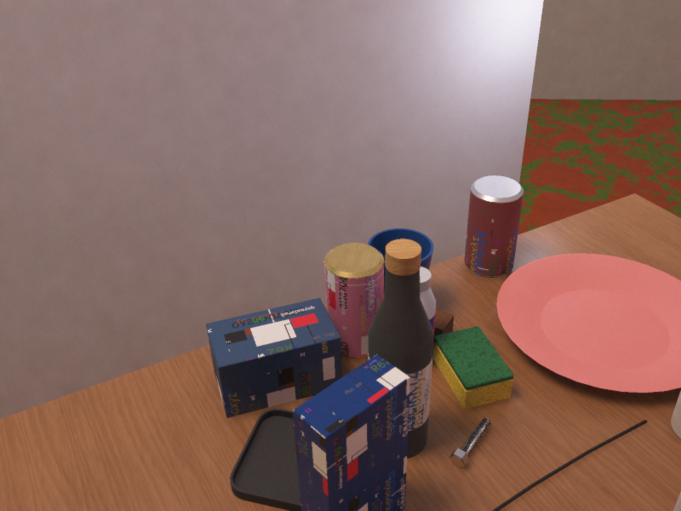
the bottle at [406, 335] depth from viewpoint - 616 millimetres.
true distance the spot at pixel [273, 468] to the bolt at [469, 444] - 194 millimetres.
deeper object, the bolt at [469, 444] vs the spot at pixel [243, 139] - The spot at pixel [243, 139].
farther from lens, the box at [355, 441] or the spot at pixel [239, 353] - The spot at pixel [239, 353].
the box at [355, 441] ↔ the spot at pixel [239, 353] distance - 219 millimetres.
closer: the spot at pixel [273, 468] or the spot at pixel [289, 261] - The spot at pixel [273, 468].
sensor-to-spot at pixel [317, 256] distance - 1224 millimetres.
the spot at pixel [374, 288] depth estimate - 770 millimetres.
